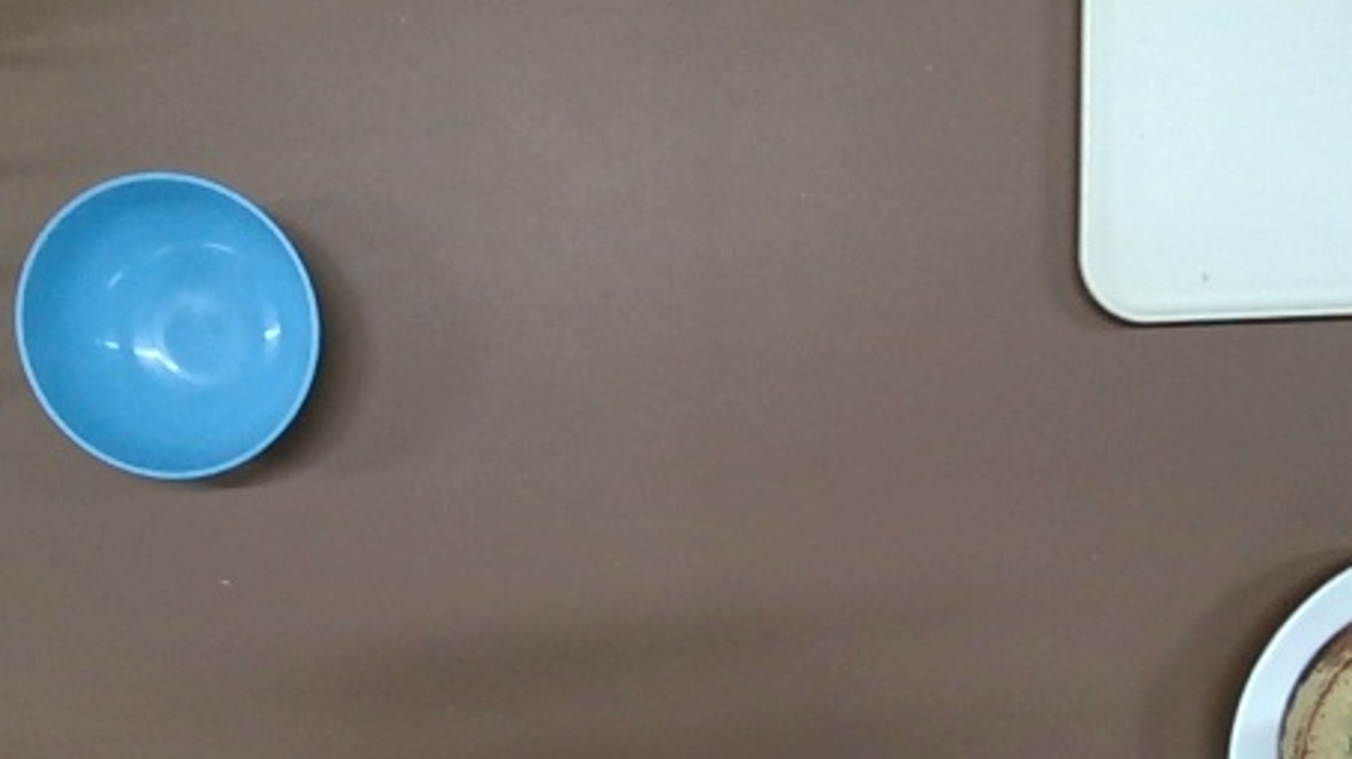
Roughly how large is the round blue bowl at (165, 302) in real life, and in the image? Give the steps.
Physical span ≈ 13.6 cm
Opposite edges: (168, 174), (168, 477)
Span in pixels = 477 - 174 = 303 px
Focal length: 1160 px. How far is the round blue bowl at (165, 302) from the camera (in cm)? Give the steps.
Depth = focal length × physical span / span in pixels = 1160 × 13.6 / 303 = 52.1 cm
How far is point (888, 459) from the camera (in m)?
0.578
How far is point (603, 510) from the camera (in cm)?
57.9
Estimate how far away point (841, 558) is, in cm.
58.4
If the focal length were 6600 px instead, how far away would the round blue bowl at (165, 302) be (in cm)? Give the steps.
Depth = focal length × physical span / span in pixels = 6600 × 13.6 / 303 = 296.2 cm
